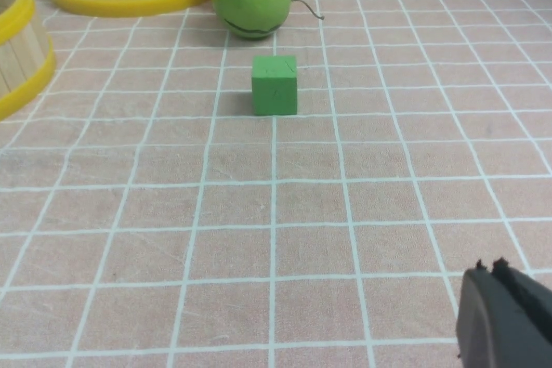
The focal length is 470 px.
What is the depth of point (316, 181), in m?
0.329
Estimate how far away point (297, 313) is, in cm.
25.3
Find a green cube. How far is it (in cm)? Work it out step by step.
Pixel: (274, 84)
Edge pixels: (274, 55), (274, 115)
Size in the image = 115 - 55 = 60 px
True size: about 4.8 cm
Depth = focal length * true size / size in the image = 470 * 4.8 / 60 = 37.6 cm
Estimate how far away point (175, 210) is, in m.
0.308
